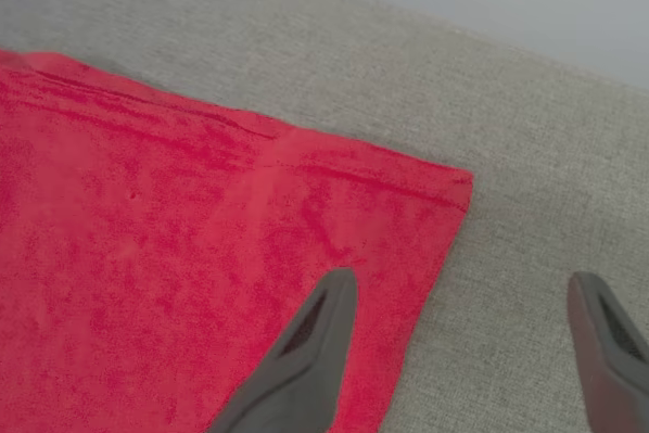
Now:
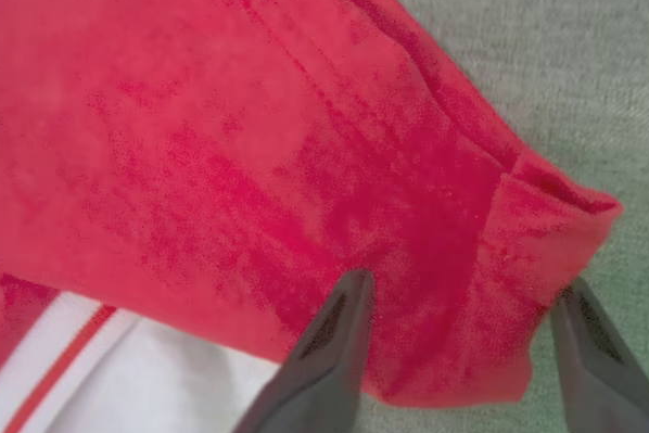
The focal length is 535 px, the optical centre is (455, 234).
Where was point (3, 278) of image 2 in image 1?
out of view
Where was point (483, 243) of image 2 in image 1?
moved
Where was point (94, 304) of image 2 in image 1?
out of view
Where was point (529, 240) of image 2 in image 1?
moved
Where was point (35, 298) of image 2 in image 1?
out of view
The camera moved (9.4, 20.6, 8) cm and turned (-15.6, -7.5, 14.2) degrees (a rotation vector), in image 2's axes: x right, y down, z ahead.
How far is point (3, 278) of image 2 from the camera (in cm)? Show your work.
In image 1: out of view, so can't triangulate
Depth by eye ≈ 13.2 cm
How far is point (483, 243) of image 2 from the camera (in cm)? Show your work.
In image 1: it moved, so can't triangulate
Depth by eye ≈ 11.3 cm
